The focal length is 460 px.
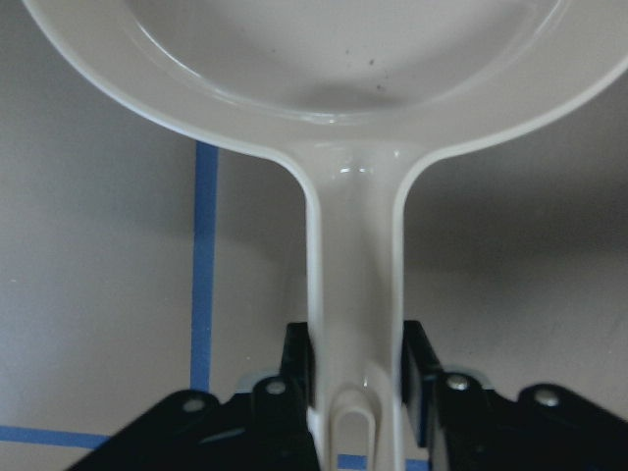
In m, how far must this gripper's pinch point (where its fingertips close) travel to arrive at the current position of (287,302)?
0.071

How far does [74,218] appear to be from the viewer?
211 millimetres

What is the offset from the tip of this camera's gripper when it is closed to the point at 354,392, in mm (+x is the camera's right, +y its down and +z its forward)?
(0, 17, 4)

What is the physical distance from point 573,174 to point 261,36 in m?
0.151

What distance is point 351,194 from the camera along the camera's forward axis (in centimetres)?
16.5

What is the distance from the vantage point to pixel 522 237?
21.6 centimetres

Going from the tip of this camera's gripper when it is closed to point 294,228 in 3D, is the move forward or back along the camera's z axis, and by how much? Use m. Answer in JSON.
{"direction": "forward", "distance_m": 0.054}

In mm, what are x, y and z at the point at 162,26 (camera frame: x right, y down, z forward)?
(-65, -84, 185)

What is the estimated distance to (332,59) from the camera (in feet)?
0.630

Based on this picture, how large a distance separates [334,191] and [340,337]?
0.052m

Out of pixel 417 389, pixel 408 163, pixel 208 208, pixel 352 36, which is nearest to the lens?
pixel 417 389

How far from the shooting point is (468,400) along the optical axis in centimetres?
10.2

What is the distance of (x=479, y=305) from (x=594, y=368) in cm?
7.3

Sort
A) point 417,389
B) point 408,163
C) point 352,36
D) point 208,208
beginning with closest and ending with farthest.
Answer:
point 417,389, point 408,163, point 352,36, point 208,208

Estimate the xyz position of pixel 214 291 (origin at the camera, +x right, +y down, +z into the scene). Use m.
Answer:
(-0.052, 0.028, 0.222)

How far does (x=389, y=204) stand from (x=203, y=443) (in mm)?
95

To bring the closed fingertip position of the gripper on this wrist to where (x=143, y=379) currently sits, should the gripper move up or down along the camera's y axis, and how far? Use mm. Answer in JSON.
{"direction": "down", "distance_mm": 36}

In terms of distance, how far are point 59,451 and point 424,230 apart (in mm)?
226

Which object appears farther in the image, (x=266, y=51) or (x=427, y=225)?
(x=427, y=225)

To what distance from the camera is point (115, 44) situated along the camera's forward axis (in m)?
0.170

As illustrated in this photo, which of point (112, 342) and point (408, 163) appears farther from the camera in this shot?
point (112, 342)

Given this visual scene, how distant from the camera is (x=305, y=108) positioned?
0.648 ft

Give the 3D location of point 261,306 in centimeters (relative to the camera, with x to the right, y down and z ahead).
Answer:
(-3.0, 3.5, 22.4)

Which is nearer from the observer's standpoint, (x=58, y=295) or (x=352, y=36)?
(x=352, y=36)

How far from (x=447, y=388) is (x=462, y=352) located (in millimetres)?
133

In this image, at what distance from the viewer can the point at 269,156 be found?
154mm

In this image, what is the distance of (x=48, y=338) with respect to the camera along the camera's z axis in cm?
22.8
